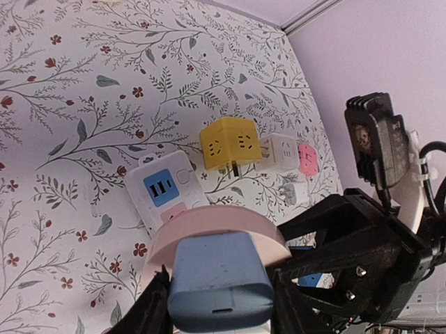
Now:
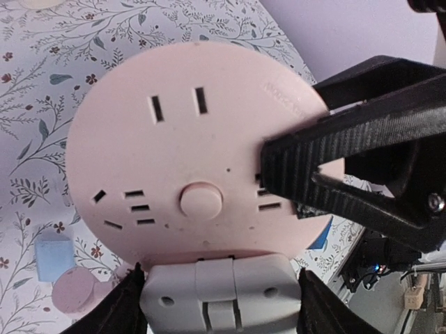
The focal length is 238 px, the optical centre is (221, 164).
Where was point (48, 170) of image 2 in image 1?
[80, 174]
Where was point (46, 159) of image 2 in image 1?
[79, 163]
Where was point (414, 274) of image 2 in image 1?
[379, 328]
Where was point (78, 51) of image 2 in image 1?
[129, 58]
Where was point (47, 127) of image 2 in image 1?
[85, 130]
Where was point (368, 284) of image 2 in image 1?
[337, 331]
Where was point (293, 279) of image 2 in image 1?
moved
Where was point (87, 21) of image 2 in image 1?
[142, 30]
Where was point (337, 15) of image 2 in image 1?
[361, 81]
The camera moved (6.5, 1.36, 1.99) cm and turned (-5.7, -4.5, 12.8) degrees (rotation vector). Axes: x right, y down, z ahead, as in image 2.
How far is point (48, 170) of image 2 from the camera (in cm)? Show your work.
In image 1: (80, 174)
Lens distortion: too large to triangulate
Depth by eye ≈ 22.1 cm
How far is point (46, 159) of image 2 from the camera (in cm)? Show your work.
In image 1: (79, 163)
Lens distortion: too large to triangulate
Depth by eye ≈ 22.3 cm
